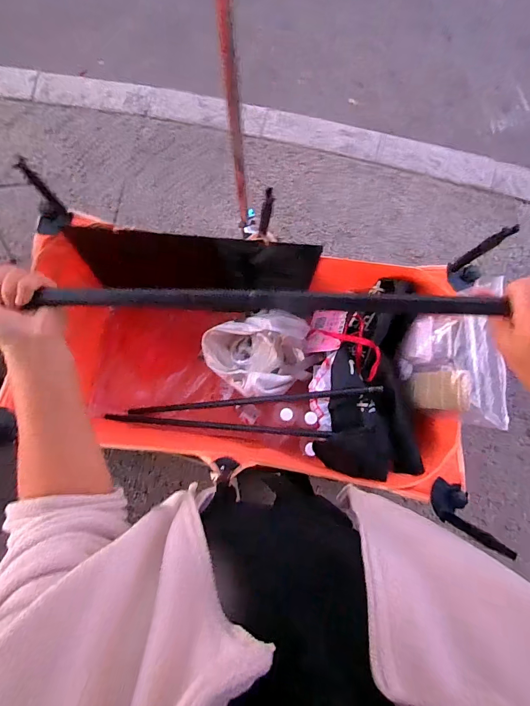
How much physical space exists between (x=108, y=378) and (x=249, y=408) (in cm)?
46.8

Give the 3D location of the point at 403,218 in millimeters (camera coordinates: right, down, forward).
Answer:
(603, -585, 1551)

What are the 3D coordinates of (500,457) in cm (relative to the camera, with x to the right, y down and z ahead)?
(89.7, 40.0, 135.5)

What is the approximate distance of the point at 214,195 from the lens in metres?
1.56

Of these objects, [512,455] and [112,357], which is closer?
[112,357]

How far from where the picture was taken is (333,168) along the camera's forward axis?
158.1 cm

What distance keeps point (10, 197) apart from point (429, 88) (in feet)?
7.32

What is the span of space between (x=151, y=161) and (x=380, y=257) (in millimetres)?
1103

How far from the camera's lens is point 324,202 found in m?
1.54

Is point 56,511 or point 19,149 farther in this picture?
point 19,149

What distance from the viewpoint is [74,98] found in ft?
5.46

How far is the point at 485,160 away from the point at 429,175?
0.28 metres

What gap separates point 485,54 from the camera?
181.0 cm

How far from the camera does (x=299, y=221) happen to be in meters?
1.50

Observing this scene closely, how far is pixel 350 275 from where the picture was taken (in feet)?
3.19

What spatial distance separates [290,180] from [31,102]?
1.24 m

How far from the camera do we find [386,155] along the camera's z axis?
1576 millimetres

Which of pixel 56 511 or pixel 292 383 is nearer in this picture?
pixel 56 511

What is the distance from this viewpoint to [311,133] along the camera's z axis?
1589 mm

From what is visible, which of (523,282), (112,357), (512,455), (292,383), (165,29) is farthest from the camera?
(165,29)

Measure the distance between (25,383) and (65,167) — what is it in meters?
1.58

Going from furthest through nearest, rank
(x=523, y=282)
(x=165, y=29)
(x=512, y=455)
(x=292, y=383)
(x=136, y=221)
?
(x=165, y=29) > (x=136, y=221) > (x=512, y=455) > (x=292, y=383) > (x=523, y=282)

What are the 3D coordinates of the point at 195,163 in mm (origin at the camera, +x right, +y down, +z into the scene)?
(-313, -859, 1609)
